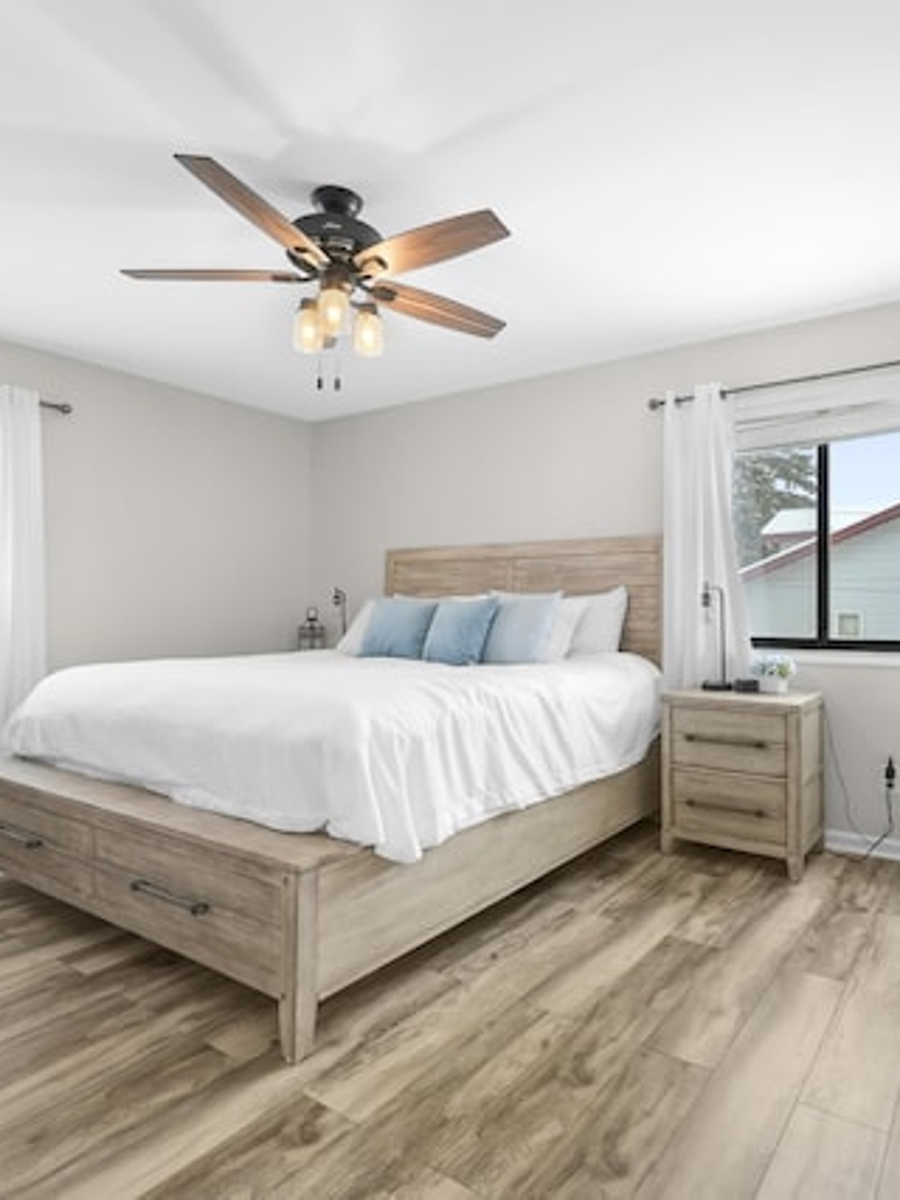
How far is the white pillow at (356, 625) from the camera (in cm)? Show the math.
Endpoints: (371, 598), (350, 656)
True size ≈ 33.1 cm
Size in the image = √((371 − 350)² + (656 − 598)²) = 62 px
Focal length ≈ 740 px
Distance = focal length × true size / size in the image = 740 × 33.1 / 62 = 395.1 cm
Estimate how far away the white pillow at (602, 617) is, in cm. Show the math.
Endpoints: (598, 592), (598, 655)
True size ≈ 31.6 cm
Size in the image = 655 − 592 = 63 px
Distance = focal length × true size / size in the image = 740 × 31.6 / 63 = 371.2 cm
